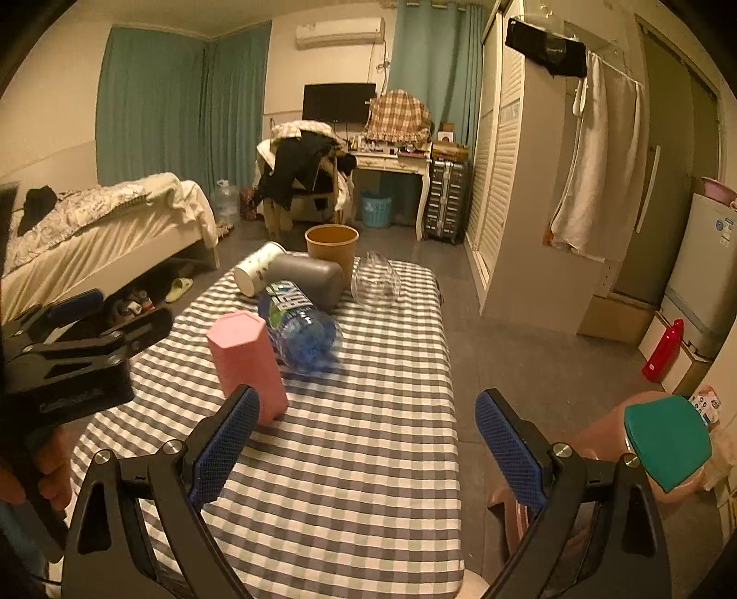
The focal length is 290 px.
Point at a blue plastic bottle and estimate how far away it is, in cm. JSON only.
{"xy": [305, 335], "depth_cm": 29.4}
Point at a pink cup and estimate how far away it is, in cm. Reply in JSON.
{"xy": [239, 342], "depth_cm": 20.8}
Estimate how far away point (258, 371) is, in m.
0.223
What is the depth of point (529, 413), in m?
0.891
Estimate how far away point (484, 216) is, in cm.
182.5
